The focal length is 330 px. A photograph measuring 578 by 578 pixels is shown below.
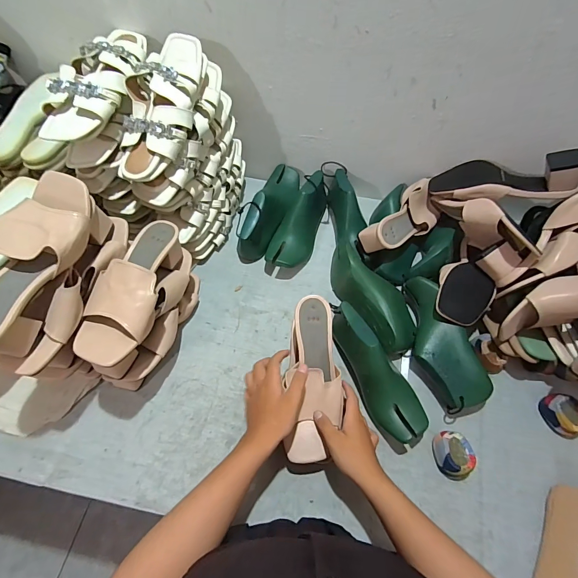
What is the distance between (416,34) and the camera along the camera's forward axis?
0.487 m

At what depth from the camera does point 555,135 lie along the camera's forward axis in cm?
60.4

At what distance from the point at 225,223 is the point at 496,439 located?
2.028 feet

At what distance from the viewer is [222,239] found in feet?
2.275

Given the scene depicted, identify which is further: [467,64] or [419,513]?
[467,64]

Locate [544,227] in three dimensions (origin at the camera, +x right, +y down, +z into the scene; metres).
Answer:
(0.411, -0.100, 0.539)

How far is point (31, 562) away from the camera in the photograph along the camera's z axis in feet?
3.356

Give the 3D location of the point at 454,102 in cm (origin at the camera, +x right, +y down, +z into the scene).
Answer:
(27.5, -31.1, 55.7)

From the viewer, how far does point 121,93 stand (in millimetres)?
497

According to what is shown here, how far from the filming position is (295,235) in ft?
2.209

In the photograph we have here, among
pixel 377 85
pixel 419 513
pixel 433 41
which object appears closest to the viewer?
pixel 419 513

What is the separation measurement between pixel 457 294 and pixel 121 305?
523mm

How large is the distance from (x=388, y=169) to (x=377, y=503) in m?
0.589

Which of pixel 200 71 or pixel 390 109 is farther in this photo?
pixel 390 109

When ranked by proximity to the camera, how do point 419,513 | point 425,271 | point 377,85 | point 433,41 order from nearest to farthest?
point 419,513, point 433,41, point 377,85, point 425,271

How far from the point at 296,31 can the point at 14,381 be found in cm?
71.8

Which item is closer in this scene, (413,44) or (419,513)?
(419,513)

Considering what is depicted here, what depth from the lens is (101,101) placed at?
1.563ft

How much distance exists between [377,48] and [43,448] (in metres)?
0.798

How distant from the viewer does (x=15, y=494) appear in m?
1.089

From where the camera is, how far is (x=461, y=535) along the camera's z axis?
48.0 cm

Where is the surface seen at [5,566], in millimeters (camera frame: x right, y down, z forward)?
(-858, 841, 1014)

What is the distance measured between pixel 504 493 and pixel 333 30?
0.745 meters
